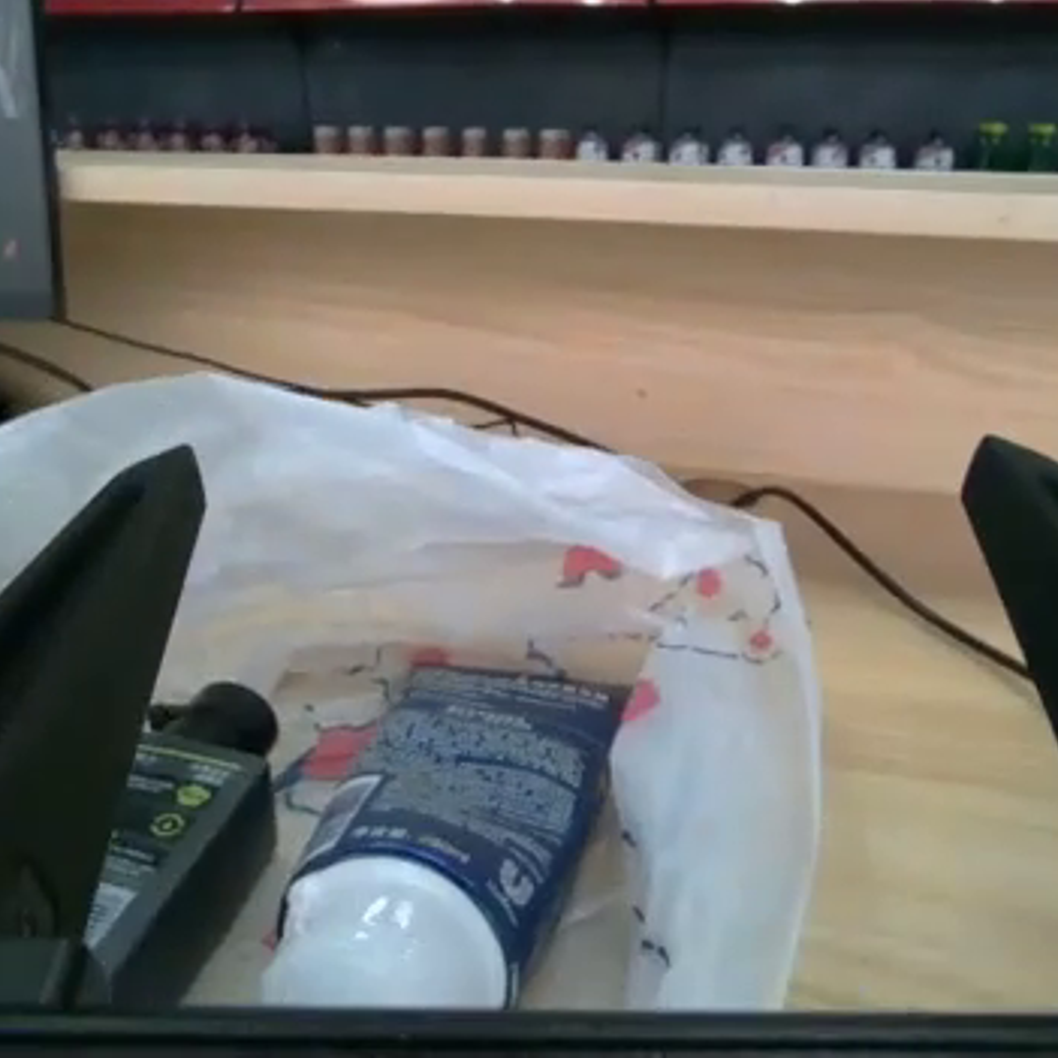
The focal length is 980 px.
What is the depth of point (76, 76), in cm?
188.0
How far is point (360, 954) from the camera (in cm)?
20.9
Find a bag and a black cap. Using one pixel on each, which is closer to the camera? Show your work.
Bag: at (417, 541), depth ≈ 36.9 cm
Black cap: at (230, 721), depth ≈ 31.0 cm
Depths: 31.0 < 36.9
Closer: black cap
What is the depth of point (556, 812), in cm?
26.6
